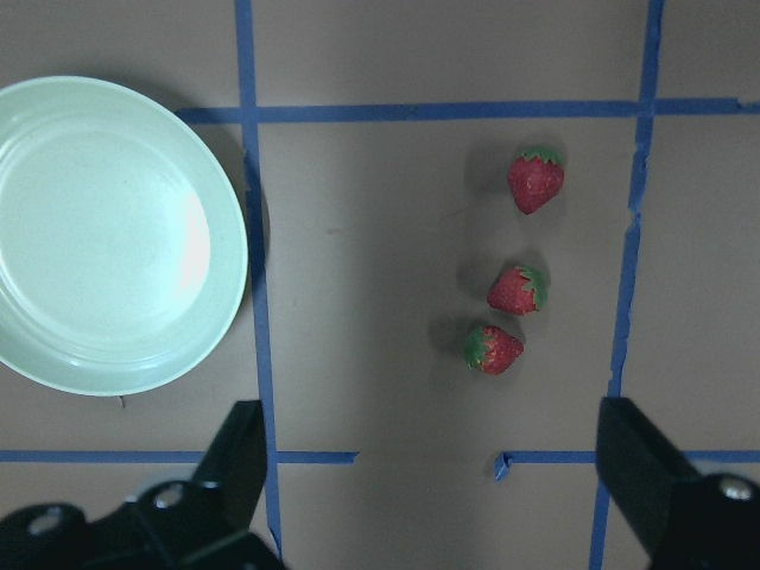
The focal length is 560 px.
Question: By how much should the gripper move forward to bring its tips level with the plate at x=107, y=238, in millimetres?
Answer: 198

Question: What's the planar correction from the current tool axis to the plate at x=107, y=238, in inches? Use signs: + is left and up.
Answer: +7.7, +1.0

